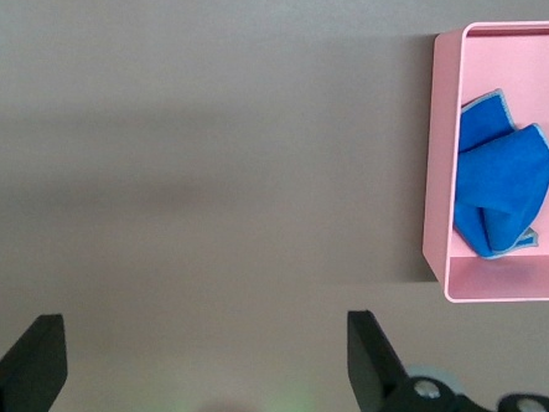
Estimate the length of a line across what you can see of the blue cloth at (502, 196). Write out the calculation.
Real size ≈ 18.9 cm
Edges: (499, 256), (508, 111)
Apparent size = √((508 - 499)² + (256 - 111)²) = 145 px
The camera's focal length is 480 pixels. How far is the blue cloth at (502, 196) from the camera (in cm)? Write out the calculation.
Depth = focal length × real size / apparent size = 480 × 18.9 / 145 = 62.6 cm
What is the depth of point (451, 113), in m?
0.545
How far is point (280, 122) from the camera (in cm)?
62.5
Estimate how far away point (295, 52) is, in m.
0.606
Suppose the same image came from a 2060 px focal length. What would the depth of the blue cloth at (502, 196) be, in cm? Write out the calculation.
Depth = focal length × real size / apparent size = 2060 × 18.9 / 145 = 268.5 cm
